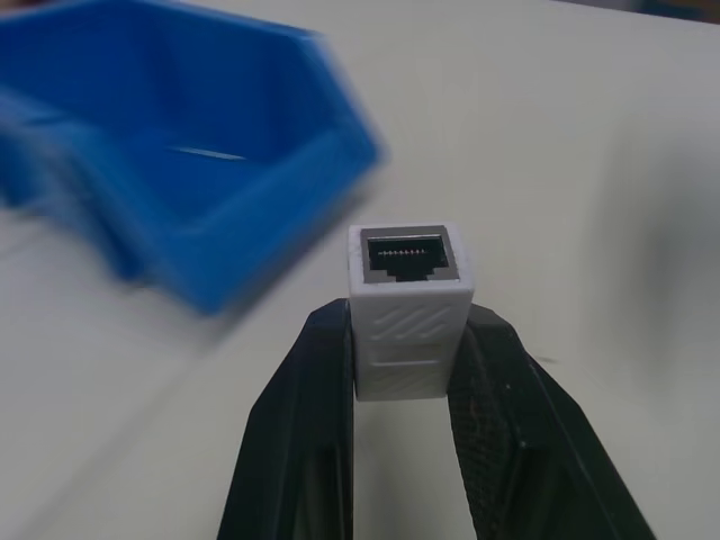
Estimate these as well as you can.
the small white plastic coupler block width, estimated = 2 cm
